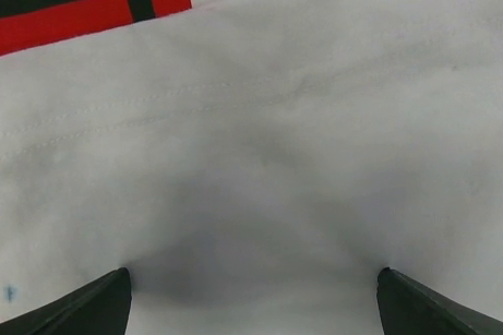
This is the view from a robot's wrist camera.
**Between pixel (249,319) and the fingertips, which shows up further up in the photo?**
The fingertips.

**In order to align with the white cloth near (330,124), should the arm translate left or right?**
Right.

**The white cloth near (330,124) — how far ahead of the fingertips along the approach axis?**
2.5 cm.

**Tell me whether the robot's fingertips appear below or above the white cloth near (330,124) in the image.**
Below.

